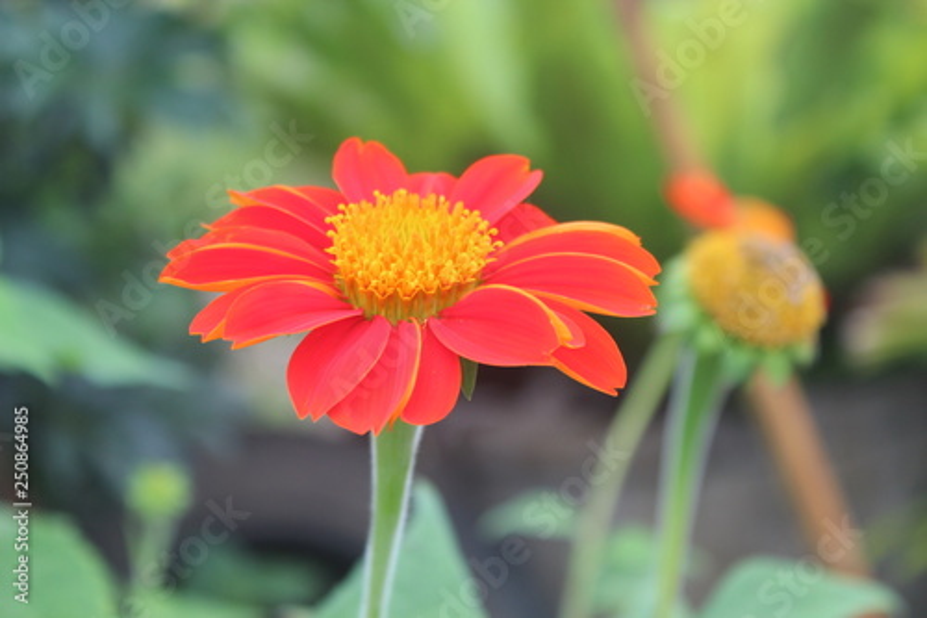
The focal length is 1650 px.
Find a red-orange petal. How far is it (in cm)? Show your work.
Position in the image: (583, 283)
Opposite edges: (486, 277), (653, 296)
Apparent span = √((653 - 486)² + (296 - 277)²) = 168 px
True span ≈ 2.4 cm
Distance = focal length × true span / apparent span = 1650 × 2.4 / 168 = 23.6 cm
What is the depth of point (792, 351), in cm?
31.5
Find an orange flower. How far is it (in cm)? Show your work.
Position in the image: (412, 283)
Opposite edges: (160, 279), (649, 290)
Apparent span = √((649 - 160)² + (290 - 279)²) = 489 px
True span ≈ 7.0 cm
Distance = focal length × true span / apparent span = 1650 × 7.0 / 489 = 23.6 cm
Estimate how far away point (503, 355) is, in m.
0.222
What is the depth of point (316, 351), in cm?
22.9
